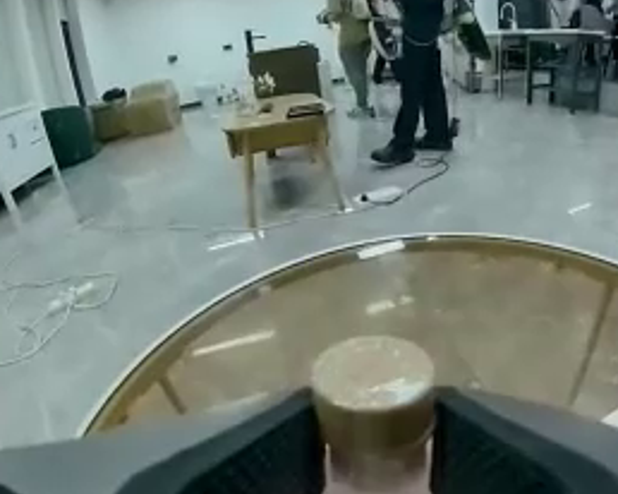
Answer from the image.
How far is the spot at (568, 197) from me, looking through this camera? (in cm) Approximately 132.9 centimeters.
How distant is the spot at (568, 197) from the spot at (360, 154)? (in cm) Approximately 134.5 centimeters.
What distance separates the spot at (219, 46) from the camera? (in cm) Approximately 501.5 centimeters.
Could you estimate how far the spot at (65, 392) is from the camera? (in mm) Approximately 929 millimeters.
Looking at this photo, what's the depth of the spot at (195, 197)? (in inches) Approximately 83.1 inches.
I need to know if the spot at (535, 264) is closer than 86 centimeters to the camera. Yes.
